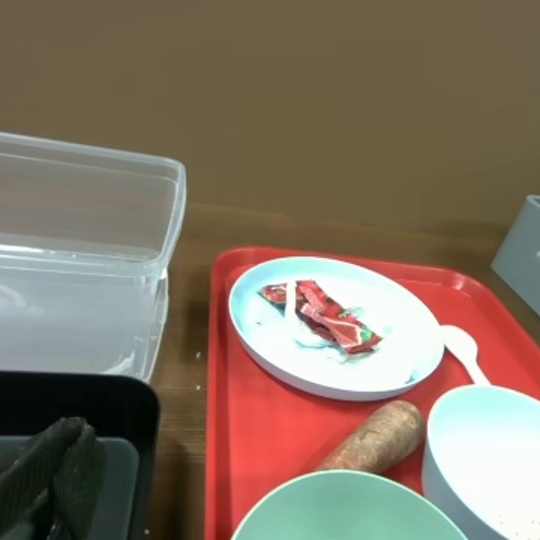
Prompt: Starting a slow downward pan at the top of the picture, which would a viewer see before the other: the carrot or the red wrapper?
Response: The red wrapper.

Prompt: Were the carrot exchanged with an item placed at the very middle of the picture, in which direction, left or right, would the carrot be carried?
Response: Left.

Prompt: A horizontal line sweeps up the photo from the bottom edge. Which of the red wrapper or the carrot does it touch first?
Response: The carrot.

